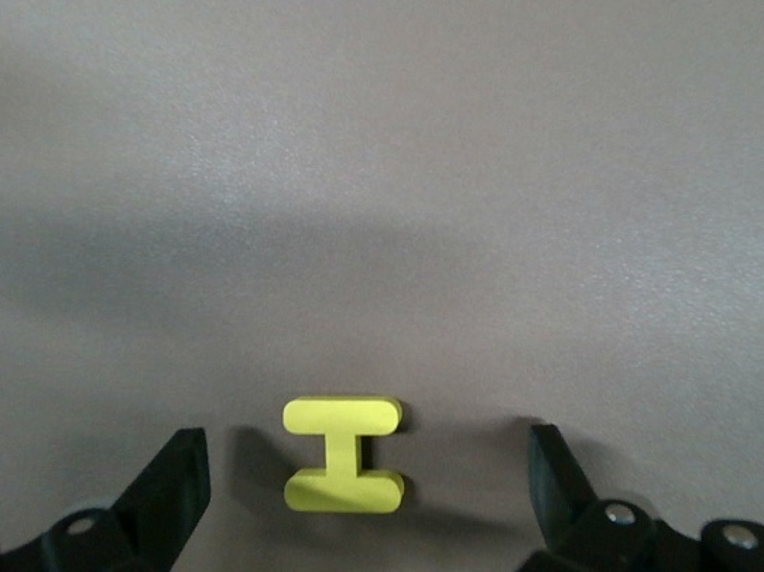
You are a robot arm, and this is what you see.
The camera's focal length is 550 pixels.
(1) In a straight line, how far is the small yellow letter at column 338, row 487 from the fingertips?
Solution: 2.1 centimeters.
